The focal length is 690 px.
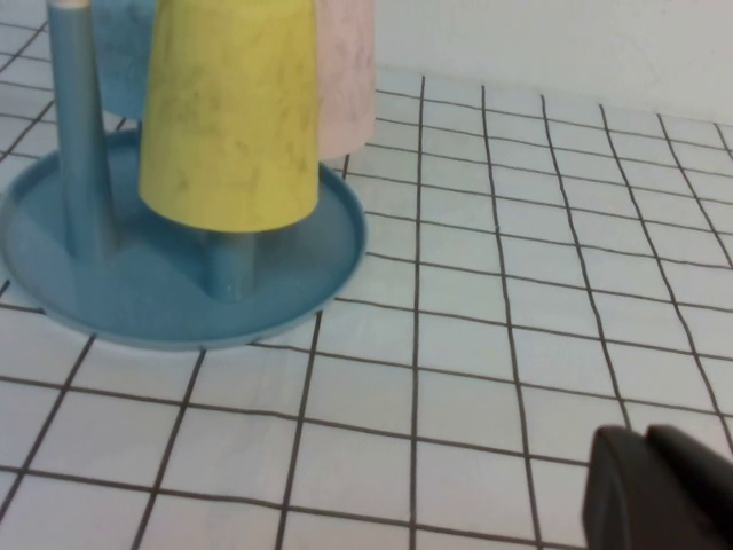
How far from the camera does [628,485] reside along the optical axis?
0.09 meters

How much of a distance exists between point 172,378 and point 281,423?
0.169ft

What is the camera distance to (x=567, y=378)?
1.088ft

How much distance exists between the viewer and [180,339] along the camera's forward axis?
1.026 feet

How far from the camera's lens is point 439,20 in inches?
21.31

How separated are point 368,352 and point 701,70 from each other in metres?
0.40

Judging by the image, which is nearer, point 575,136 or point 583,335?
point 583,335

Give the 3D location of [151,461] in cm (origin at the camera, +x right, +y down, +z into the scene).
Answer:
(-8.1, 6.6, 26.8)

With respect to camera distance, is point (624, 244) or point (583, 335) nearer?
point (583, 335)

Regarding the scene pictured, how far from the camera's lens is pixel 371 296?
356mm

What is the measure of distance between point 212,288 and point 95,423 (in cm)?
8.4

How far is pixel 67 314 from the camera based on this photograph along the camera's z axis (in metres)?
0.31

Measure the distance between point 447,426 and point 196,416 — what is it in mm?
106

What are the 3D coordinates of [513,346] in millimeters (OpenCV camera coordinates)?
(74, 28, 342)

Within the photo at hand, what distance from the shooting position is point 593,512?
0.11 m

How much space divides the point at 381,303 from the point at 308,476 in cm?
10.9

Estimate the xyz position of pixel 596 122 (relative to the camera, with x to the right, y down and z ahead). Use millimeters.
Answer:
(179, -130, 541)

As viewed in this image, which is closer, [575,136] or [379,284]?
[379,284]

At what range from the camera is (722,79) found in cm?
55.0

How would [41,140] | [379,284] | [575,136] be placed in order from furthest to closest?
[575,136] → [41,140] → [379,284]

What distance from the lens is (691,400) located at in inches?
13.10

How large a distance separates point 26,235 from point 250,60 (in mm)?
169

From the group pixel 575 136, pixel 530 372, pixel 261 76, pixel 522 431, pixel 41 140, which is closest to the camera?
pixel 261 76
